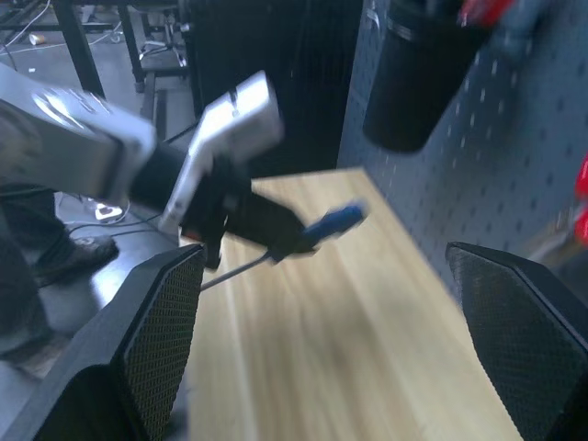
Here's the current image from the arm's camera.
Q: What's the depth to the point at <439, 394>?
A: Roughly 31.4 cm
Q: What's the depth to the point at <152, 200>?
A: Roughly 23.3 cm
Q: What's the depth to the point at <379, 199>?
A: Roughly 55.0 cm
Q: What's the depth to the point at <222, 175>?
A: Roughly 22.6 cm
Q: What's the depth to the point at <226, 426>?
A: Roughly 29.4 cm
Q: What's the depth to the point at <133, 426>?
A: Roughly 6.2 cm
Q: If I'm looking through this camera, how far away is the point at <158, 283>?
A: Roughly 7.5 cm
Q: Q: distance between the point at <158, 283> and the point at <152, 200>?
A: Roughly 17.1 cm
